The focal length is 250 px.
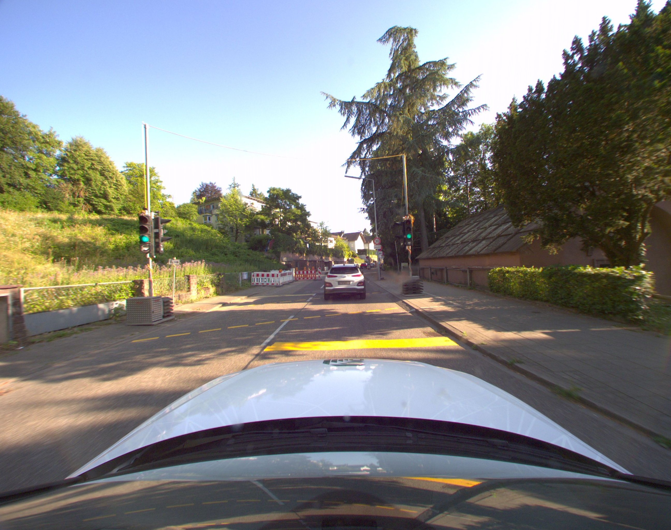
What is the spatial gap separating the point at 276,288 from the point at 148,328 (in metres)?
10.9

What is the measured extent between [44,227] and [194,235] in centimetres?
1197

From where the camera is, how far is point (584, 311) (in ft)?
19.6

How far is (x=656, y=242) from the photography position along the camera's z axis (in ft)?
34.9

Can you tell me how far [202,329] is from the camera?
22.1ft

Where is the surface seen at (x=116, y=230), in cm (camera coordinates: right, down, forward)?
(-2032, -300, 2286)

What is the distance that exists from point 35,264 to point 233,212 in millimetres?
27920

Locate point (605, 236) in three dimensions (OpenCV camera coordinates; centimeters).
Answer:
(683, -69, 646)

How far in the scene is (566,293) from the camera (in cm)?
647

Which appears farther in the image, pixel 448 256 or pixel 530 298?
pixel 448 256

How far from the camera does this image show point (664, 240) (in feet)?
34.9

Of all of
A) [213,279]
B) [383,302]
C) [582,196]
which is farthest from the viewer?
[213,279]

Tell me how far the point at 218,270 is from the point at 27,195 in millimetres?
41306

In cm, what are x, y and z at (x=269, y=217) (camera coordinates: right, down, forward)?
(-1268, -810, 4499)

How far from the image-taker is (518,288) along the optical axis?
827 cm

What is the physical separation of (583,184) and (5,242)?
26.4m

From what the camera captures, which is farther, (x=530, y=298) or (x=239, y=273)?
(x=239, y=273)

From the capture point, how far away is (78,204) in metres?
39.7

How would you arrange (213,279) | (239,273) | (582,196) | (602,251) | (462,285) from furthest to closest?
(239,273)
(213,279)
(462,285)
(602,251)
(582,196)

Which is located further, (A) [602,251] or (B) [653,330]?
(A) [602,251]

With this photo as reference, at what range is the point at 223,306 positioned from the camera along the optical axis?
10.8 m

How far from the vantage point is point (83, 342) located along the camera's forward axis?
5.88 meters

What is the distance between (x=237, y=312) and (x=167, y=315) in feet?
6.86
